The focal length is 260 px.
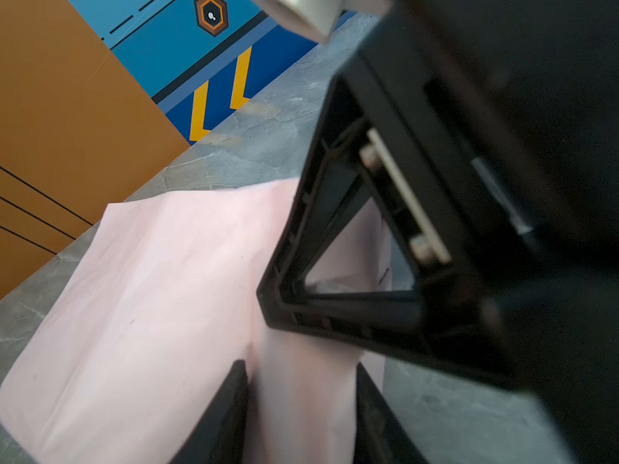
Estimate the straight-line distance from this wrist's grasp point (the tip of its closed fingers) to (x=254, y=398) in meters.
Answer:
0.016

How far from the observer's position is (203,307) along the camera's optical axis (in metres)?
0.116

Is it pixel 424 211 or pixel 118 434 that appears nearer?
pixel 424 211

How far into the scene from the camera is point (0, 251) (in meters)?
0.367

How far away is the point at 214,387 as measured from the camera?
96 millimetres

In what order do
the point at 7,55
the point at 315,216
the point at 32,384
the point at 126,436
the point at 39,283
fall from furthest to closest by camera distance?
the point at 39,283
the point at 7,55
the point at 32,384
the point at 126,436
the point at 315,216

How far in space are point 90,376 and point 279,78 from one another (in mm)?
420

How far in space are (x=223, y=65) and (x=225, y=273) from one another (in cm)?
37.9

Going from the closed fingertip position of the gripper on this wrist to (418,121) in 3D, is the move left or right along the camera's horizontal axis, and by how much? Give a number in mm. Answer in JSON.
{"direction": "right", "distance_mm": 24}

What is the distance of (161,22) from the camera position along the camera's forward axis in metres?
0.328

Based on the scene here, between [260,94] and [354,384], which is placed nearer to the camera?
[354,384]

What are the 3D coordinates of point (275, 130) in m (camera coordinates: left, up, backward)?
(0.045, 0.122, -0.331)

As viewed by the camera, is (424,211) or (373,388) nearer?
(424,211)

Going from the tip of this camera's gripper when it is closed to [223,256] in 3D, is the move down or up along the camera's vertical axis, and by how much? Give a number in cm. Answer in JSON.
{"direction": "up", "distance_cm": 3.8}

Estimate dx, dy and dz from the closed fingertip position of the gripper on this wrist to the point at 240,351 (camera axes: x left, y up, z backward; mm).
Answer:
(22, 7, -4)

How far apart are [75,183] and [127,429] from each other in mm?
412

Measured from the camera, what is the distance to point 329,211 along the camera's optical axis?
80mm

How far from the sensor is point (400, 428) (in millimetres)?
67

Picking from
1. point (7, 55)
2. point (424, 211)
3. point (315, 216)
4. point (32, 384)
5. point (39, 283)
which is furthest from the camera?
point (39, 283)

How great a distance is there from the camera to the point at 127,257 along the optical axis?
162 millimetres

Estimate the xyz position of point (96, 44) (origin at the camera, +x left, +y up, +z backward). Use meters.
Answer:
(0.264, 0.218, -0.308)

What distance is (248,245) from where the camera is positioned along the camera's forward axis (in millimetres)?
126

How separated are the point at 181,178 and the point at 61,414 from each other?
0.978 ft

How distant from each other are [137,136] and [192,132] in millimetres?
78

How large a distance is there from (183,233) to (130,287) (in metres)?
0.040

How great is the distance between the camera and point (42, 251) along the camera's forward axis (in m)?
0.394

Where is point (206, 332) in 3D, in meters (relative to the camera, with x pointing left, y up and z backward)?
(0.044, -0.040, -0.109)
